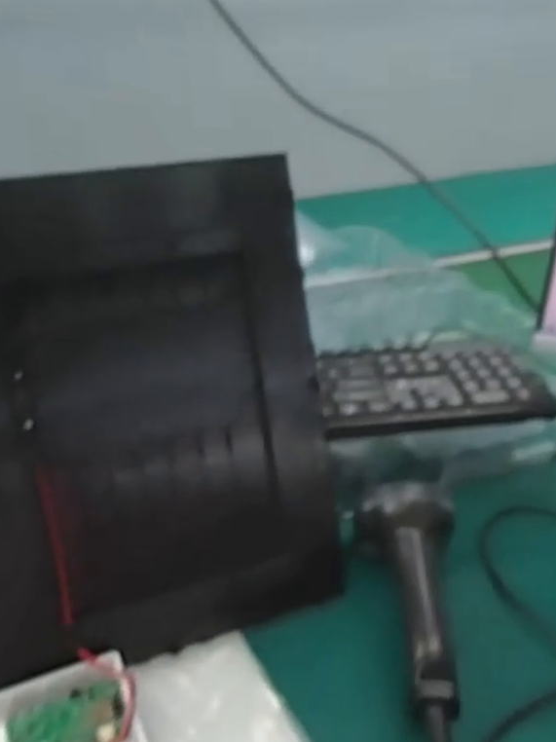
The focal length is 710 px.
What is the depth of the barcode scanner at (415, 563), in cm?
46.1
